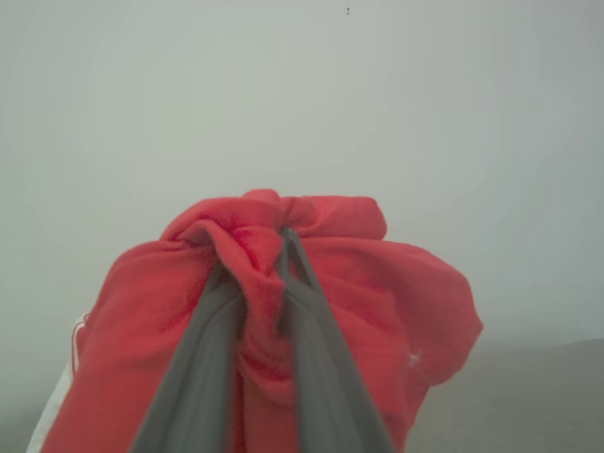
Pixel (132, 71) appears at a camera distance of 40 cm.
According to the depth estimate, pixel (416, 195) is 54 cm from the camera.
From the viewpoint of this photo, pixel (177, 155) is 44 cm away.
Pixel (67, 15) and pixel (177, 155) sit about 21 cm from each other.
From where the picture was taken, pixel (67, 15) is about 36 cm away.
